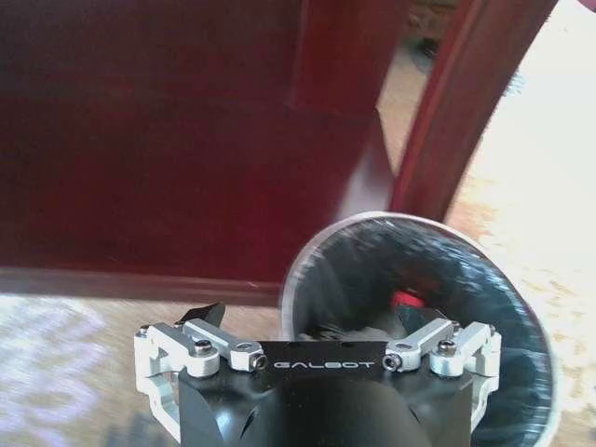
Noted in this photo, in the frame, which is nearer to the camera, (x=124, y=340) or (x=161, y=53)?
(x=124, y=340)

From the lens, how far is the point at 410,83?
106.8 centimetres

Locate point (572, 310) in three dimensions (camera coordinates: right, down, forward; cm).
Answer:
(48.8, 14.9, 63.7)

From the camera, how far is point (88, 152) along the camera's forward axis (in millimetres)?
637

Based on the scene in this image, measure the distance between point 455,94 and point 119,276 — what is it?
47.3 cm

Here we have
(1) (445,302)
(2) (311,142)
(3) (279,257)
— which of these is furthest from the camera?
(2) (311,142)

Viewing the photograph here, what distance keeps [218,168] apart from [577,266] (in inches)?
27.86

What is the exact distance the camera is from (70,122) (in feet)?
2.225

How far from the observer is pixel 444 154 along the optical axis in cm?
40.5

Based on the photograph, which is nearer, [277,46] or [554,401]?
[554,401]

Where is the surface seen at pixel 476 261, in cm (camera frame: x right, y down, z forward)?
(17.8, 3.4, 35.7)

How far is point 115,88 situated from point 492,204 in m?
0.825

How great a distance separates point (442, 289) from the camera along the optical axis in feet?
1.319

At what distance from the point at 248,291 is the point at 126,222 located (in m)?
0.218

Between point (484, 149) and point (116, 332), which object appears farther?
point (484, 149)

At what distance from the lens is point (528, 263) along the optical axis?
0.690 meters

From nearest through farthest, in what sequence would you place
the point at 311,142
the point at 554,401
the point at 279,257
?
the point at 554,401, the point at 279,257, the point at 311,142

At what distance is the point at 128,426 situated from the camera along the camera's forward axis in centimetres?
45.2

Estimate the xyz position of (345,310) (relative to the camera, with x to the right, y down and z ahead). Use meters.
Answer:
(0.062, 0.104, 0.450)

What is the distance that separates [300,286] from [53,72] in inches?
28.54

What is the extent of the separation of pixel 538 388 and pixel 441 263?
5.36 inches

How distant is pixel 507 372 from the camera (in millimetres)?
324

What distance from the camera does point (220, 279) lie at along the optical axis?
1.693 feet
